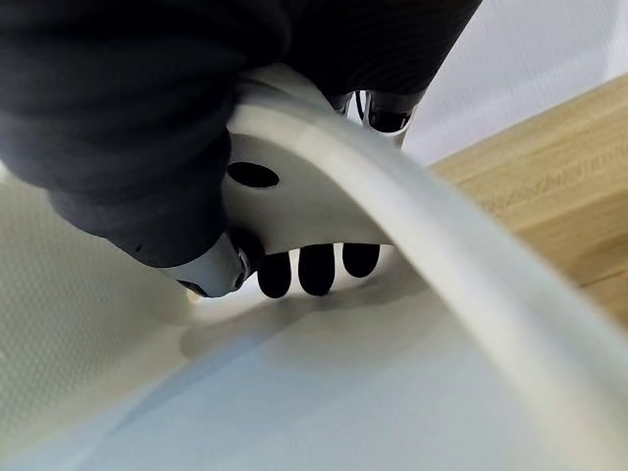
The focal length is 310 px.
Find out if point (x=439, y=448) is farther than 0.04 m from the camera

Yep.

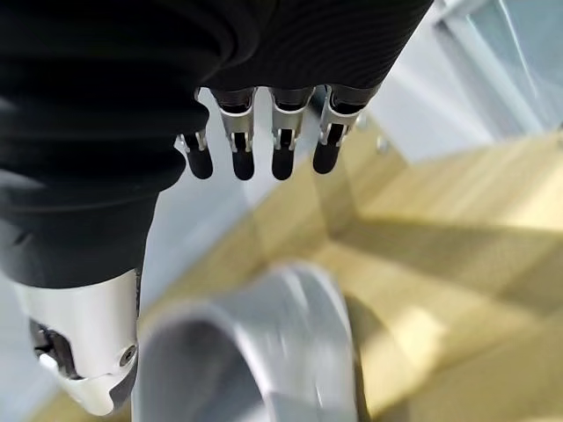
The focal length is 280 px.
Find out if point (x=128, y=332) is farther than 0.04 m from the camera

Yep.

